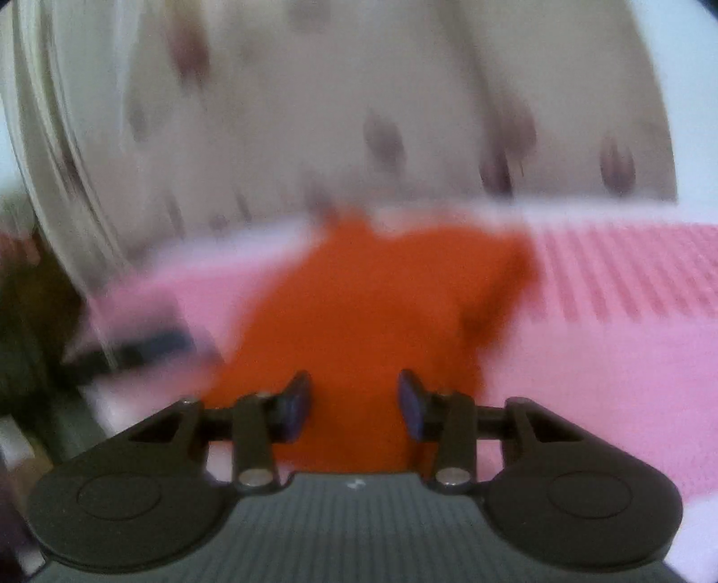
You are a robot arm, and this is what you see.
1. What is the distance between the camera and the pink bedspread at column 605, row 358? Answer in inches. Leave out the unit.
5.7
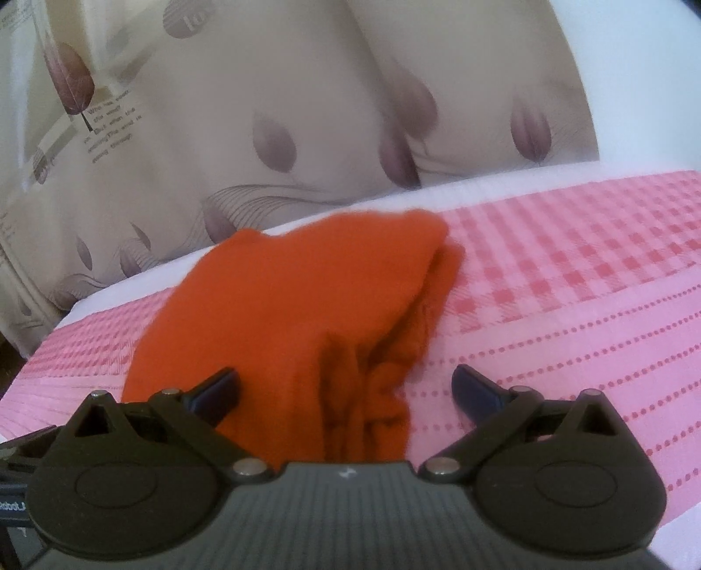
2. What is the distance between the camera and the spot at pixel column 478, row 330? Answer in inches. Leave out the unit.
6.6
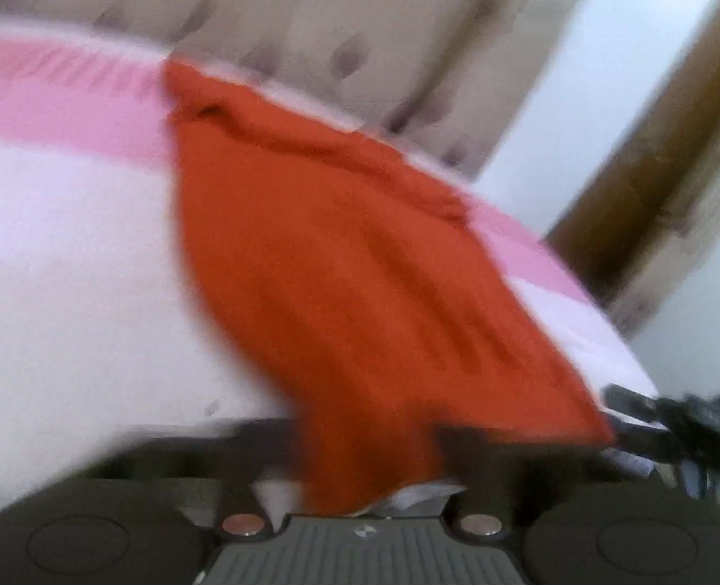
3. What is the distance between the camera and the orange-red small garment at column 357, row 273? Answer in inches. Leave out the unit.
10.4
